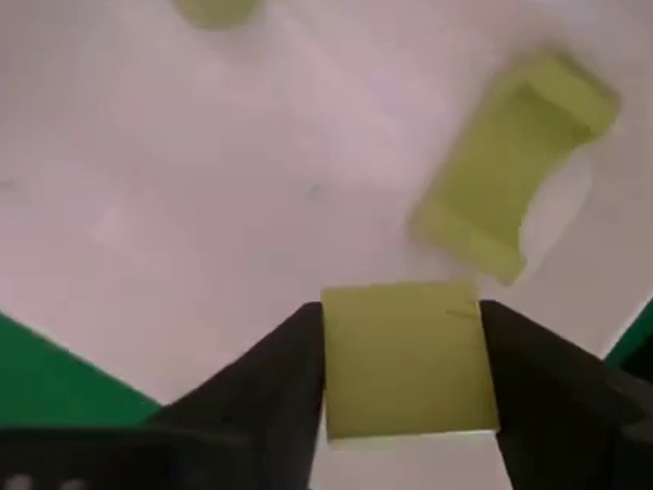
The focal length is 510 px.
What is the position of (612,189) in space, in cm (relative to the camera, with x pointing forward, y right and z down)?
(17.8, 10.4, -2.0)

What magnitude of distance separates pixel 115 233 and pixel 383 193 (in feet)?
0.29

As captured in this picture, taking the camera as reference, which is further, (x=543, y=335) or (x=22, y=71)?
(x=22, y=71)

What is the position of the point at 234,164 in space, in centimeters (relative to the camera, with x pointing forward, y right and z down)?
(16.6, -3.0, -2.6)

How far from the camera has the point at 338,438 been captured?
0.294ft

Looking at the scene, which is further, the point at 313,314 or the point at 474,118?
the point at 474,118

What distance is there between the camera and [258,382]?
0.226 ft

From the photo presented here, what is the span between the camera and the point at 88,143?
6.36 inches

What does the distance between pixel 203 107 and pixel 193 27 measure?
0.96 inches

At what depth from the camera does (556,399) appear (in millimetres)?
69

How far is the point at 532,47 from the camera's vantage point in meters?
0.17

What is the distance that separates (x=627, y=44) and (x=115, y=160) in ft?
0.58

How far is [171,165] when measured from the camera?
0.540 feet

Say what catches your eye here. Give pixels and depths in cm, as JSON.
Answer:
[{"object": "yellow-green block", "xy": [410, 362], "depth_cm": 9.3}]

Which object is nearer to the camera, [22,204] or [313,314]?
[313,314]

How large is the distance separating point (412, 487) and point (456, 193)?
0.11 meters

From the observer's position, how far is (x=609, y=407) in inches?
2.38

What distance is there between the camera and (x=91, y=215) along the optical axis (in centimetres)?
16.6
